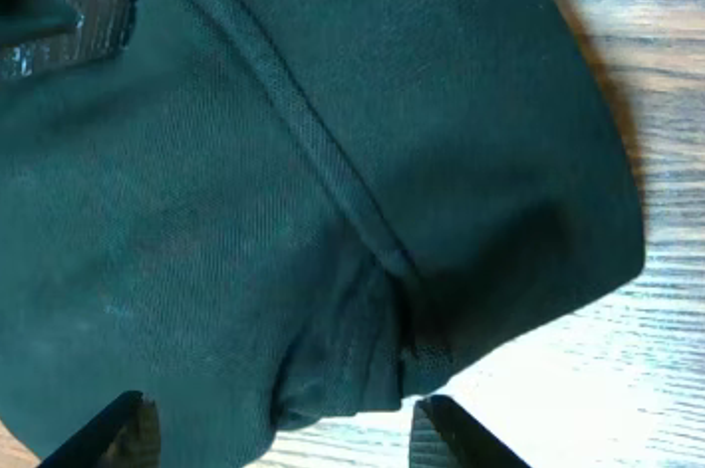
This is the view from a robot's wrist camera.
> Which way is the black fabric at (241, 223) from the gripper, left or right?
Hmm, left.
> Distance from the jaw tips to the black fabric at (241, 223) along the approach axis in centimetres?
About 10 cm along the axis.
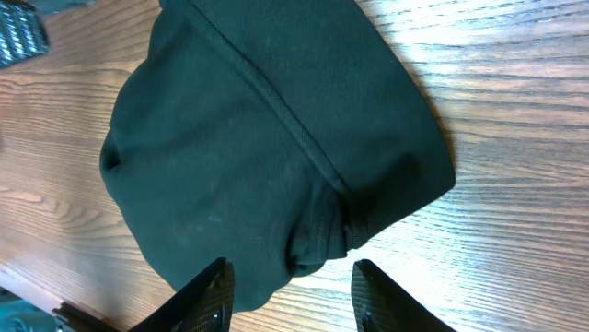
> Which way is the black fabric at (274, 151) from the gripper, left or right?
Hmm, left.
> Distance from the jaw tips to the black fabric at (274, 151) along the approach axis in centimetres?
About 11 cm along the axis.
